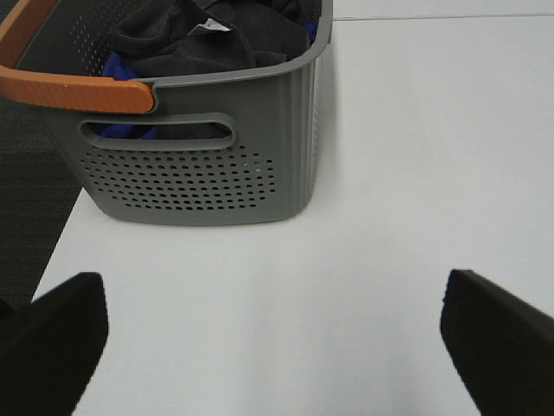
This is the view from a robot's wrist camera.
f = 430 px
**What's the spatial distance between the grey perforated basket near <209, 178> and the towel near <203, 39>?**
6.2 in

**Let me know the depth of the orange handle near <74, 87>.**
11.5 in

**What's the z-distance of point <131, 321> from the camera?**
15.0 in

